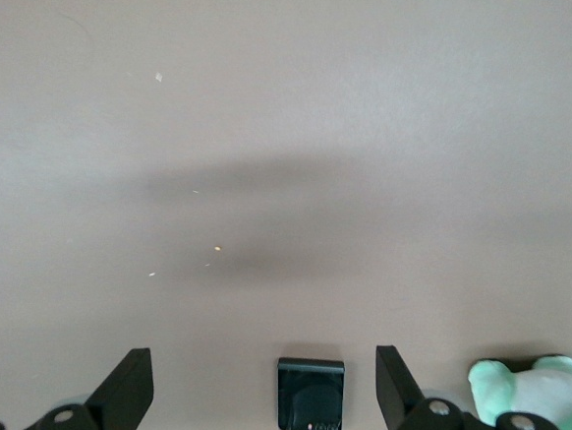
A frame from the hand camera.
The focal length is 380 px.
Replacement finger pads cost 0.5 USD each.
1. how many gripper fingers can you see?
two
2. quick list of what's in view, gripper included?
mint and white plush, glossy black rectangular item, black gripper fingers, small crumbs, plain pale surface
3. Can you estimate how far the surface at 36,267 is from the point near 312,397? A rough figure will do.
about 34 cm
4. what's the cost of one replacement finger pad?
0.5 USD
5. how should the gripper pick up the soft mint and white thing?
Close gently around its body, since it's soft and will squash.
